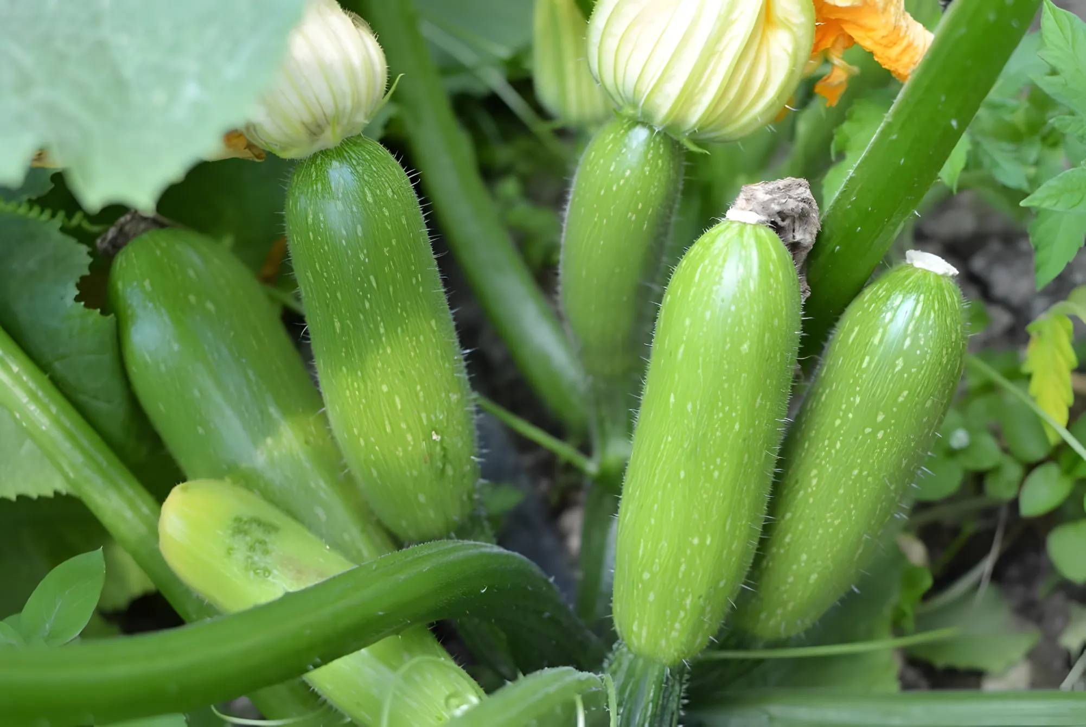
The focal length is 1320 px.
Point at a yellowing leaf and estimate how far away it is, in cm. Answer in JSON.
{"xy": [1051, 367], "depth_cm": 53.1}
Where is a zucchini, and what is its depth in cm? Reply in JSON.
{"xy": [705, 438], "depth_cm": 45.1}
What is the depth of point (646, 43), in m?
0.470
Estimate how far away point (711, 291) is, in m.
0.444
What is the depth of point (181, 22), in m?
0.408
